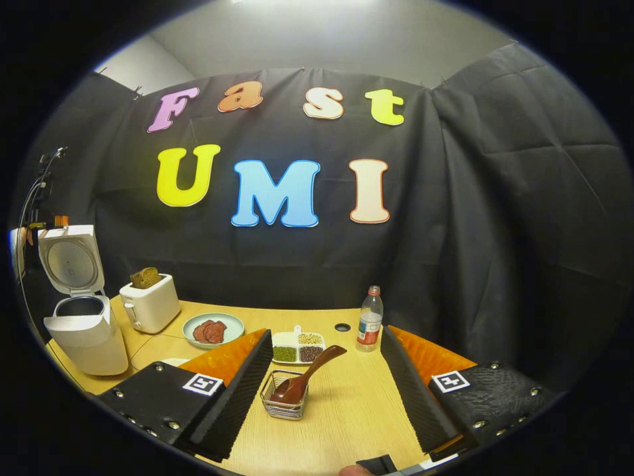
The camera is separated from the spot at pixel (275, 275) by 84.6 cm.
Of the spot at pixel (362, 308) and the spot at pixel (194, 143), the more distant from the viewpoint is the spot at pixel (194, 143).
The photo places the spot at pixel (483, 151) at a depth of 56.9 cm.
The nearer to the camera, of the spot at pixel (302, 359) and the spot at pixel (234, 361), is the spot at pixel (234, 361).
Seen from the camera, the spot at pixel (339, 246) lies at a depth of 84.6 cm.
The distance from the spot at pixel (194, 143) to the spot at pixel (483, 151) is 123.1 cm.
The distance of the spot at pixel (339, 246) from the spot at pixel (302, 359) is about 51.1 cm.
